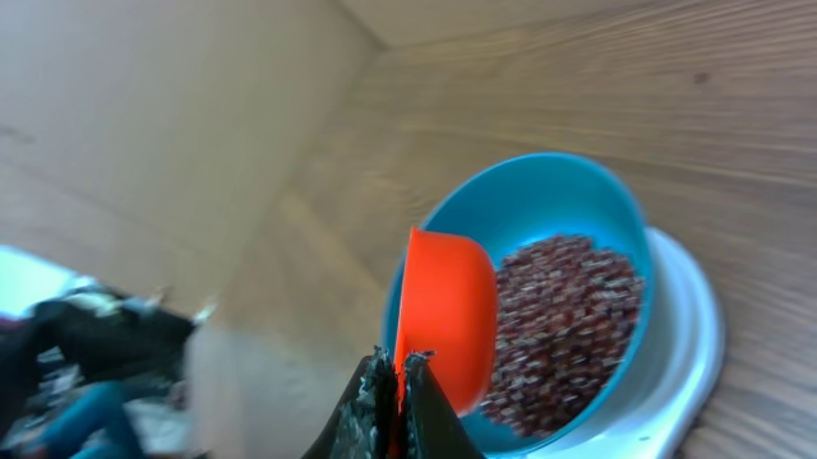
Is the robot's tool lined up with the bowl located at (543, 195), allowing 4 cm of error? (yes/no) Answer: no
